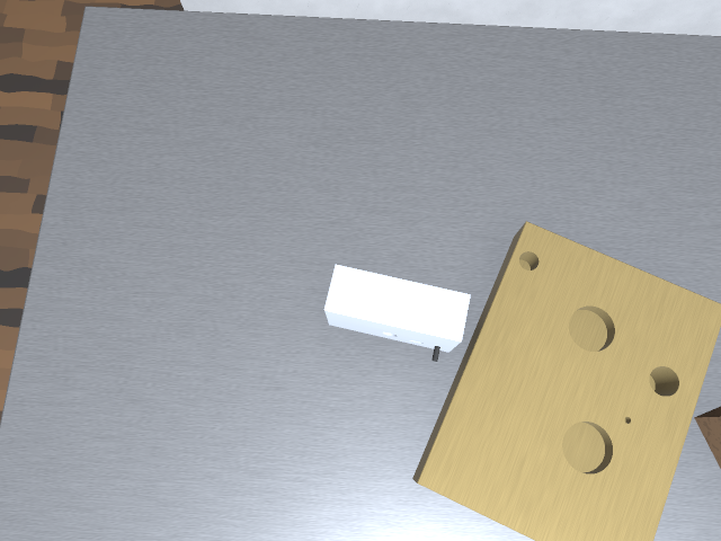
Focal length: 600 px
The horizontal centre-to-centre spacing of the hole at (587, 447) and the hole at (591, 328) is 8.0 cm.
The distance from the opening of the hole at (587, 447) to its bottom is 1.3 cm.
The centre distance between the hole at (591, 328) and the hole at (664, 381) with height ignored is 5.8 cm.
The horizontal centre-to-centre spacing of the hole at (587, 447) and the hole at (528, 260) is 13.2 cm.
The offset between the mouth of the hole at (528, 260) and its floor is 2.2 cm.
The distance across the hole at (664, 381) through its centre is 2.0 cm.
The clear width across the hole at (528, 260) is 1.4 cm.
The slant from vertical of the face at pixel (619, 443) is 89°.
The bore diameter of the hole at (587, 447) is 3.4 cm.
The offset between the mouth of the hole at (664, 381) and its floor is 3.4 cm.
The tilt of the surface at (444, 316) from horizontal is 0°.
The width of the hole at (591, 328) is 3.2 cm.
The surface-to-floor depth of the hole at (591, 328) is 1.4 cm.
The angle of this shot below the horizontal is 75°.
